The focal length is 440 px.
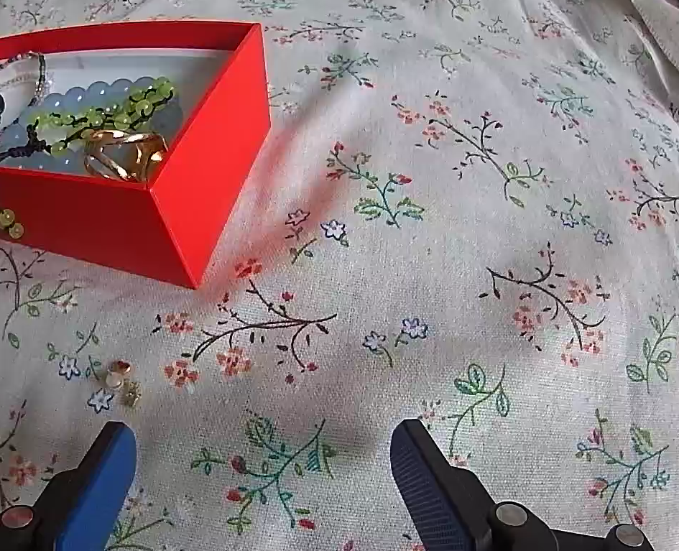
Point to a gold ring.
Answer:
(126, 152)

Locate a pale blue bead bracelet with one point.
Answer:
(90, 95)

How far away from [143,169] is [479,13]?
0.303 meters

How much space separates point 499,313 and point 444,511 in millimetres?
90

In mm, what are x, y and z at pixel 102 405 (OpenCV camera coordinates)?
(-78, 43, 128)

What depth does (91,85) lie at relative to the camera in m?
0.150

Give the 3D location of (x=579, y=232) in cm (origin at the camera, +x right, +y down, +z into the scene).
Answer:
(10.8, -2.1, 17.7)

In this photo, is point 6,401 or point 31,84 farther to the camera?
point 31,84

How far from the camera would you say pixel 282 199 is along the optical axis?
0.177 metres

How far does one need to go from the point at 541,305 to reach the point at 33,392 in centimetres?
18.9

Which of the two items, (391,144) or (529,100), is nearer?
(391,144)

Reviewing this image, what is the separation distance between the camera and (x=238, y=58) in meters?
0.139

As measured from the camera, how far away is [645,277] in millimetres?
164

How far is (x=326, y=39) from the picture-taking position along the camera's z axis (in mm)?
238

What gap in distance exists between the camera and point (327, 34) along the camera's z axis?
0.242 meters

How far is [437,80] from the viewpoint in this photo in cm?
22.0

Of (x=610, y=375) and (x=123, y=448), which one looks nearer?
(x=123, y=448)

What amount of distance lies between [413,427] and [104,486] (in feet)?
0.248

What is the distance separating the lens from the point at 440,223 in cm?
17.4
